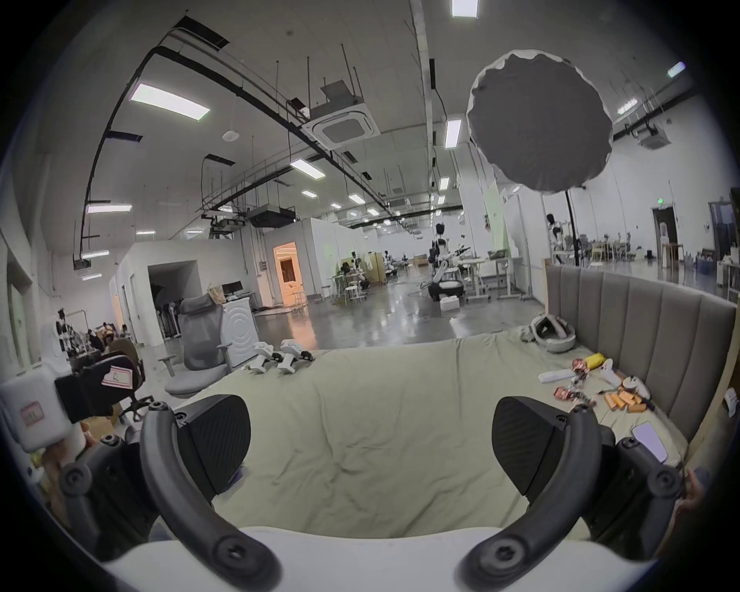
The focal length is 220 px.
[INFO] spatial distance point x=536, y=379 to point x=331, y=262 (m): 7.5
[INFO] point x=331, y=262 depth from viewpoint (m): 7.7
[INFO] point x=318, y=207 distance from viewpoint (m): 7.8
